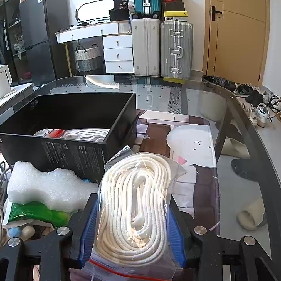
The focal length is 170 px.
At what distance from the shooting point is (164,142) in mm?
265

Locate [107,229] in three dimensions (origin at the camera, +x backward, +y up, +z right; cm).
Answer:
(-10.1, -5.9, -2.2)

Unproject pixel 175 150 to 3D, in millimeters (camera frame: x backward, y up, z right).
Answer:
(-249, -14, 52)

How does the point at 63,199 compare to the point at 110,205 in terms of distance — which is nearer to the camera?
the point at 110,205

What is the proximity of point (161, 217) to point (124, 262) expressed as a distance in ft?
0.124

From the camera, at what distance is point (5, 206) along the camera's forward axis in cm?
13.3

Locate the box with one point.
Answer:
(67, 136)

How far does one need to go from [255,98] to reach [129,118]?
1851 mm

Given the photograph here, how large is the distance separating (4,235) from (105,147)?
16.0 centimetres

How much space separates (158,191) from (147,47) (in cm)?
189.7

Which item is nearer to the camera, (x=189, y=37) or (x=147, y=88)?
(x=147, y=88)

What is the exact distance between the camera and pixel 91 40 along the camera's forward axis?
206.1 centimetres

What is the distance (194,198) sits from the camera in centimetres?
18.0

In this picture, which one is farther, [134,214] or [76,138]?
[76,138]

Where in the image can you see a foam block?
[45,186]

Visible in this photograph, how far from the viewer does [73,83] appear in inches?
23.78

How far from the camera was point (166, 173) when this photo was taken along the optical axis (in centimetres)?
12.2

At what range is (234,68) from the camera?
6.557ft

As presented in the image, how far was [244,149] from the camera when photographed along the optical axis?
0.260m
